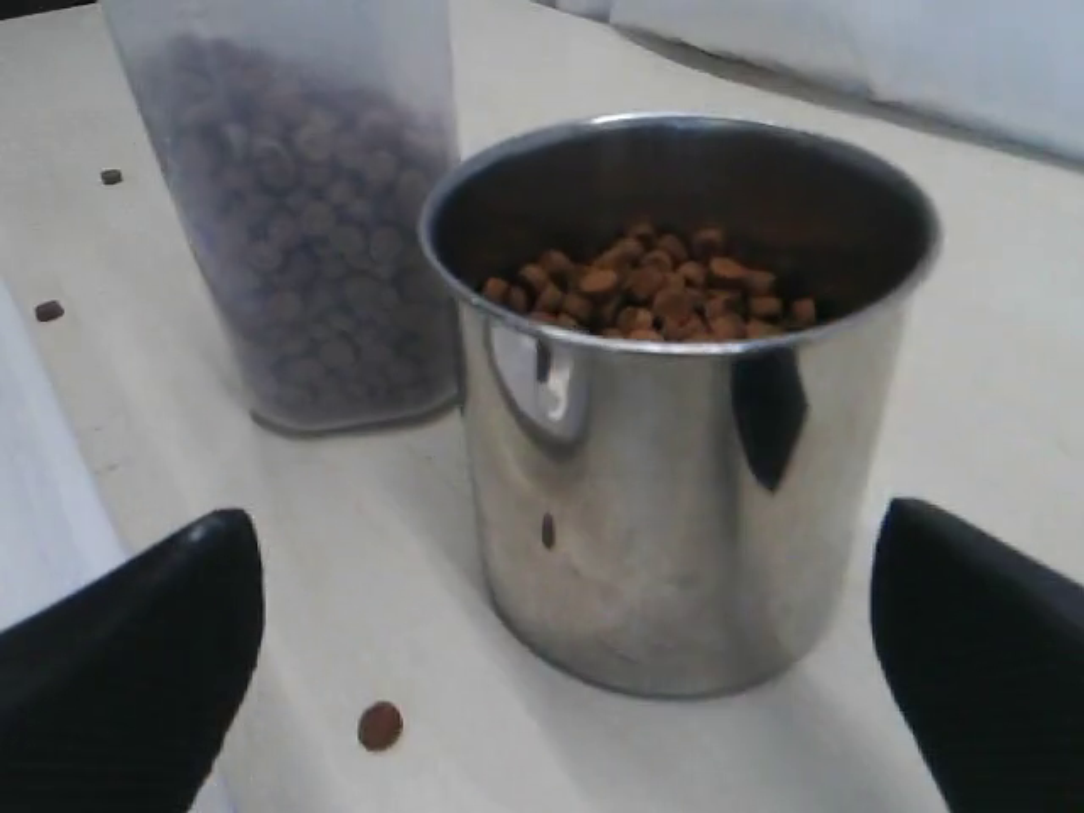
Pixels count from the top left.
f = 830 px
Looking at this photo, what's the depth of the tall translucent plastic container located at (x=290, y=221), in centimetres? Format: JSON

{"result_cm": 18.0}

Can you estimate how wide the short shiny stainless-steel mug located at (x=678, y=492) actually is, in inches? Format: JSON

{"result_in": 2.8}

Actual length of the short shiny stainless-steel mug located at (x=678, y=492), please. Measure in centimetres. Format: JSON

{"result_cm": 11.3}

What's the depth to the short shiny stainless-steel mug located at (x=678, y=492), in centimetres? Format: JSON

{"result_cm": 12.4}

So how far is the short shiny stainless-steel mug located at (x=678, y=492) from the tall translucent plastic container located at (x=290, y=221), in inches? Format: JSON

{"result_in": 4.2}

